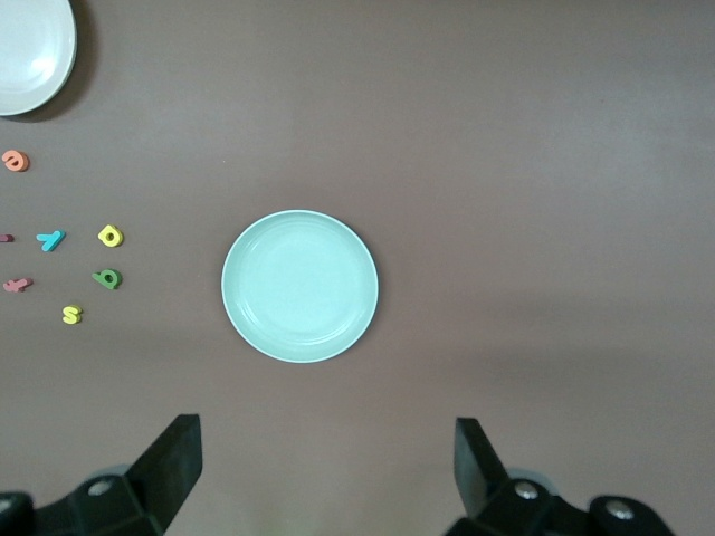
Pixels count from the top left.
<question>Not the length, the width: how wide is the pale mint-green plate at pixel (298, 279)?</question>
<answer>7.9 in.</answer>
